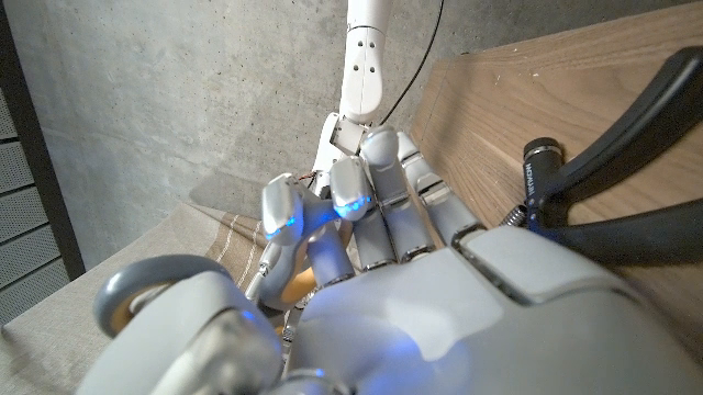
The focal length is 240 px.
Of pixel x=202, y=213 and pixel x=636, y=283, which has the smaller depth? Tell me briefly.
Going with pixel x=636, y=283.

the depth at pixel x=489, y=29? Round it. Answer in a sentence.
Its depth is about 73 cm.

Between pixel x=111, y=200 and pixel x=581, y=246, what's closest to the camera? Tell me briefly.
Looks like pixel x=581, y=246.

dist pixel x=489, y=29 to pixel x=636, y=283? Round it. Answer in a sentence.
The distance is about 85 cm.

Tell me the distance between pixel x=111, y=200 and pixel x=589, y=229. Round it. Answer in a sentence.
I'd say 165 cm.

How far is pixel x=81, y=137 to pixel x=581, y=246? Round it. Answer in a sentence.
I'd say 160 cm.

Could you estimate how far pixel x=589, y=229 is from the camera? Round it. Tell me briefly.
Around 13 cm.

